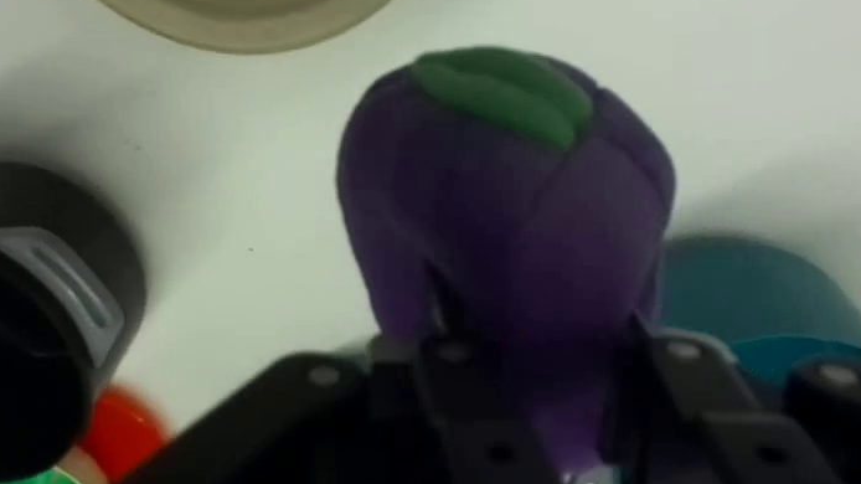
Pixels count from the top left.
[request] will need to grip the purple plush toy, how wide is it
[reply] about 6.0 cm
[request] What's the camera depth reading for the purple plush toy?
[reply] about 14.3 cm
